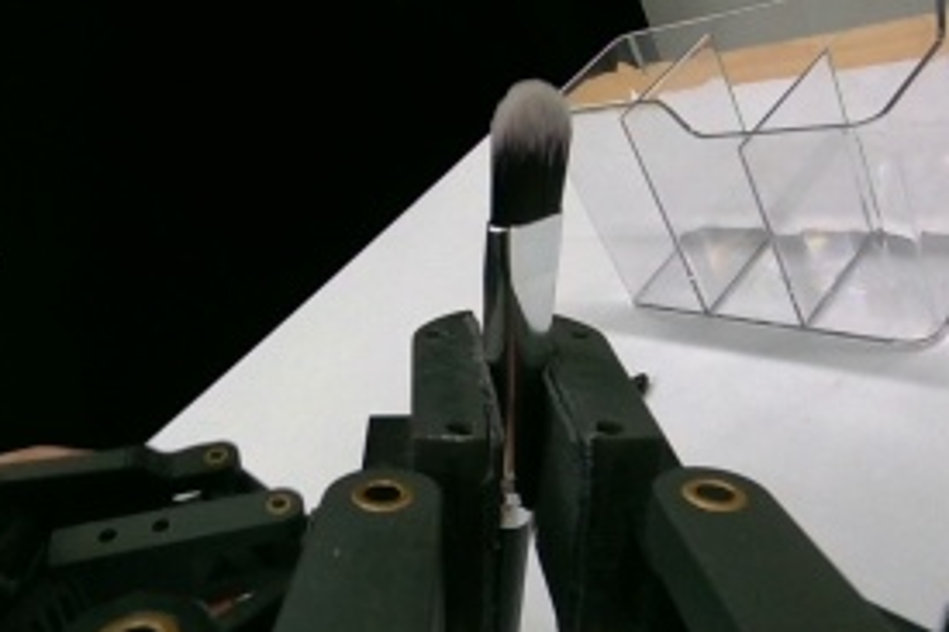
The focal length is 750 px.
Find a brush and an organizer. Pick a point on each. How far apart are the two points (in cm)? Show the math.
Brush: pixel (526, 205), depth ≈ 8.4 cm
Organizer: pixel (812, 160), depth ≈ 22.0 cm
Difference across the image ≈ 10.7 cm
Depth difference = 22.0 - 8.4 = 13.6 cm
Total distance = sqrt(difference across the image^2 + depth difference^2) = sqrt(10.7^2 + 13.6^2) = 17.3 cm
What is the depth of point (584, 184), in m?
0.304
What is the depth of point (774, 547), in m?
0.063
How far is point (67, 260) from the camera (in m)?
0.930
